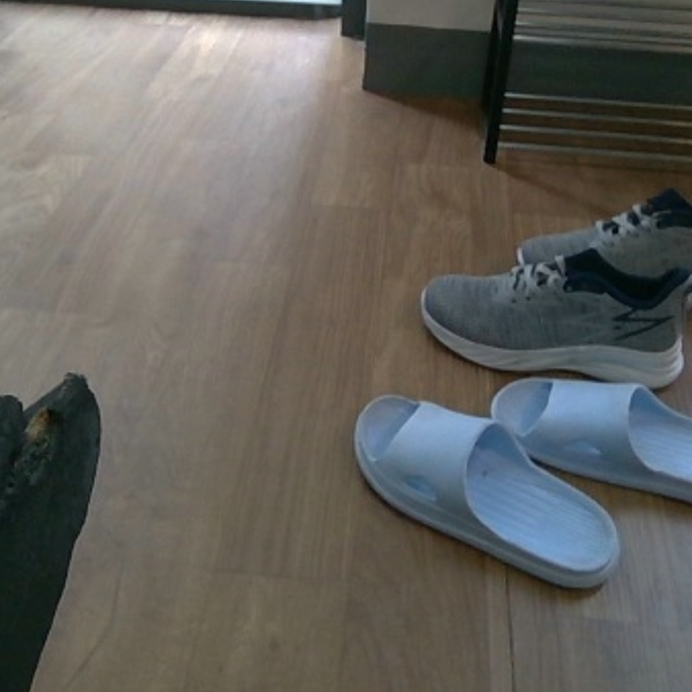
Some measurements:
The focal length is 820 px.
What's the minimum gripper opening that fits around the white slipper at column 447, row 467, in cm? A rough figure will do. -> 9 cm.
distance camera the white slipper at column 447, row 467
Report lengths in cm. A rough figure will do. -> 64 cm.
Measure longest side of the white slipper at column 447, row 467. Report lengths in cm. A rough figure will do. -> 23 cm.
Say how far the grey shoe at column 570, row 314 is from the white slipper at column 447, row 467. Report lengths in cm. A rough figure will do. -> 23 cm.
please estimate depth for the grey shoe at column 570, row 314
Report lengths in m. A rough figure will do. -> 0.79 m.
